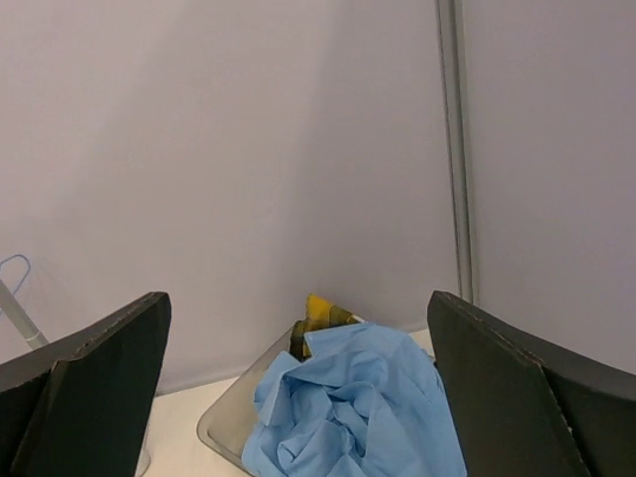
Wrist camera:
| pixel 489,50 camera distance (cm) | 60.6 |
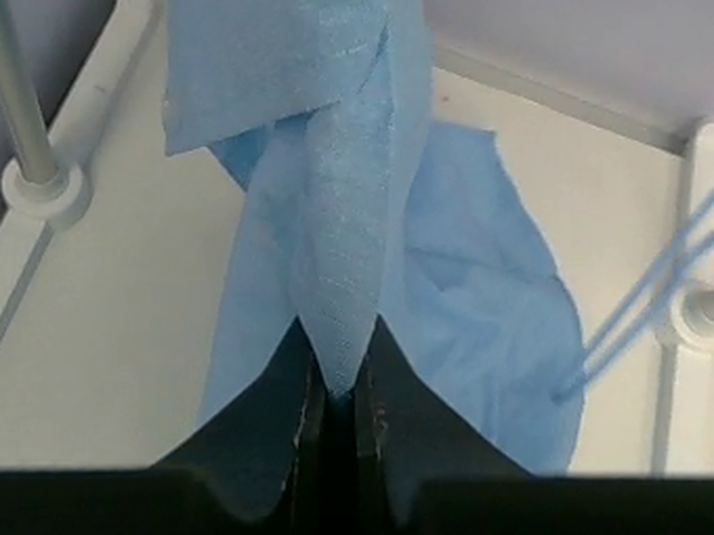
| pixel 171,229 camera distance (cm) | 61.5 |
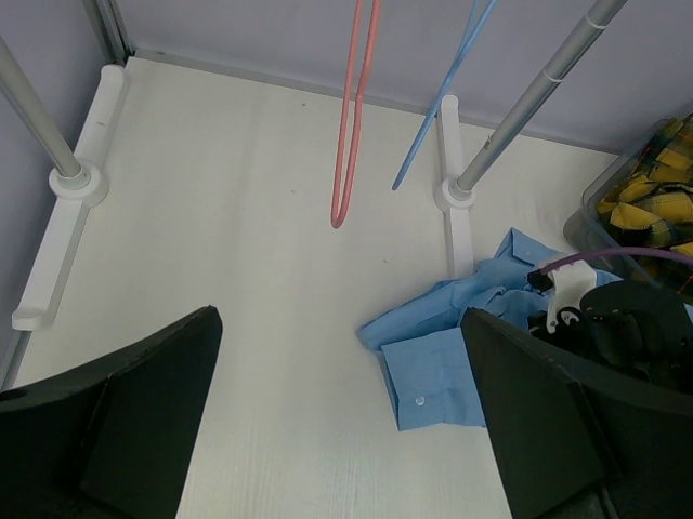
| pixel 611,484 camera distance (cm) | 6.9 |
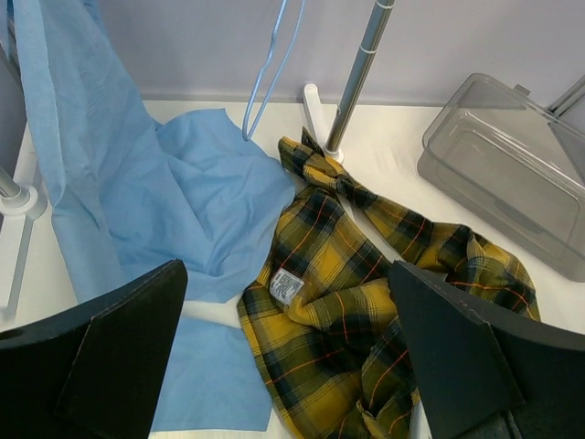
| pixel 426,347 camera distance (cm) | 11.3 |
